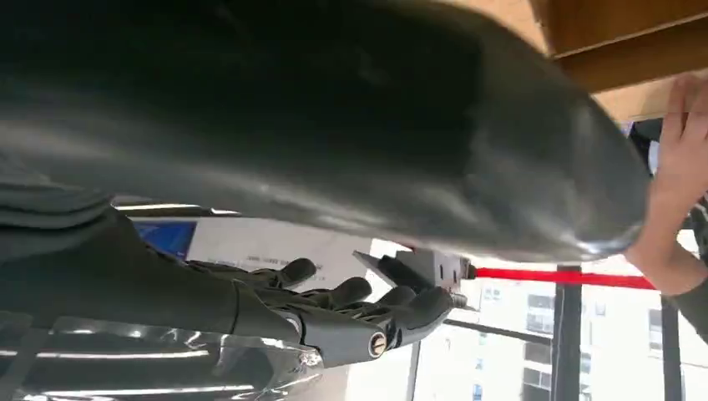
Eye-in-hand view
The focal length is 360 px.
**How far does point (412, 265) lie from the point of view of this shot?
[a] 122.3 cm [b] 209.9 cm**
a

